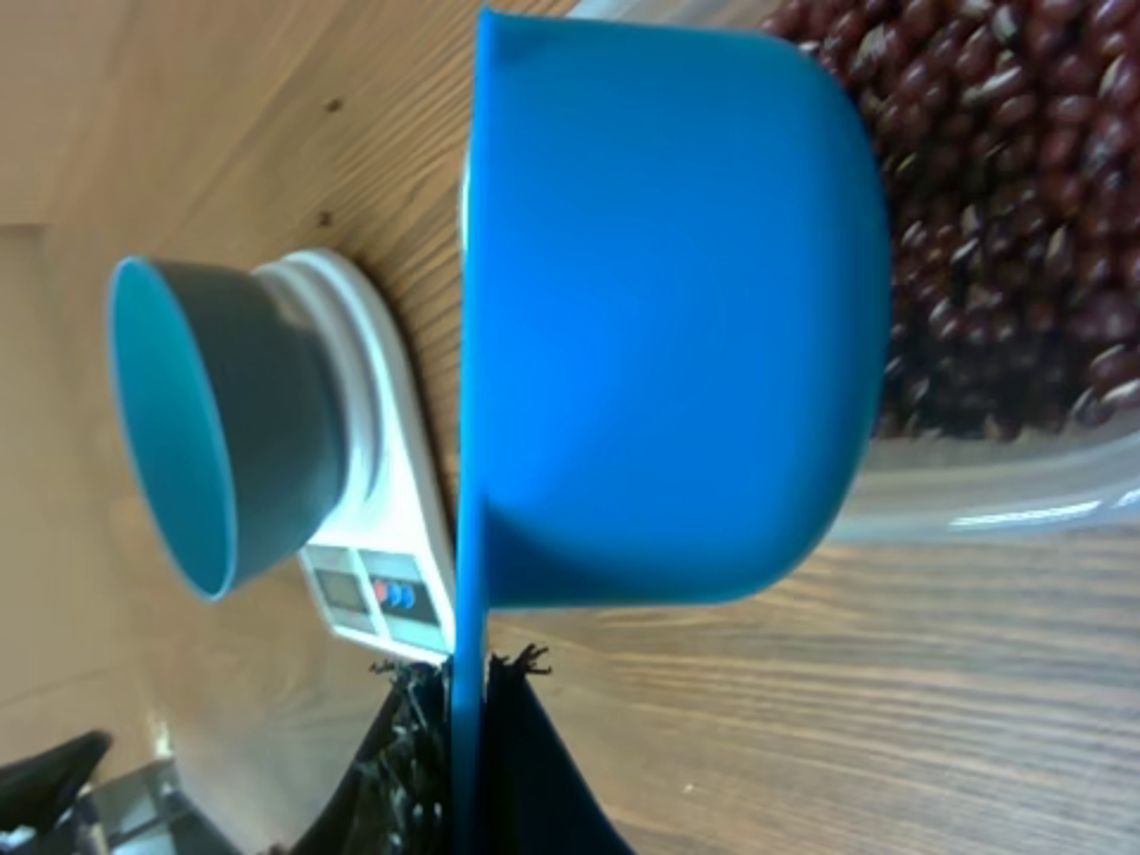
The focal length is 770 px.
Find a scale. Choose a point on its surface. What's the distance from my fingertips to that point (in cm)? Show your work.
Where the fingertips would meet: pixel (480, 707), depth ≈ 9.5 cm
Scale: pixel (376, 556), depth ≈ 40.3 cm
Forward = object depth - fingertip depth = 40.3 - 9.5 = 30.8 cm
Right of the fingertips ≈ -5.5 cm
Down from the fingertips ≈ 3.4 cm
Straight-line distance = sqrt(forward^2 + right^2 + down^2) = sqrt(30.8^2 + (-5.5)^2 + 3.4^2) = 31.5 cm
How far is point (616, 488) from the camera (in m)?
0.092
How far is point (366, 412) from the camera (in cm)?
35.6
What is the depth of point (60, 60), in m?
0.636
